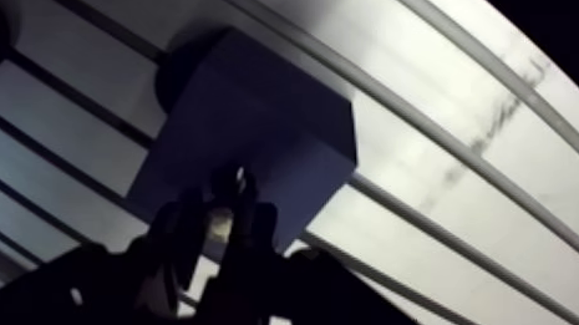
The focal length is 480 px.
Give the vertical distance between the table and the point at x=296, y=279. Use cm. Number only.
14
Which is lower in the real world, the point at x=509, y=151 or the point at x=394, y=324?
point at x=509, y=151
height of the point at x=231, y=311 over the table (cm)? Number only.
17
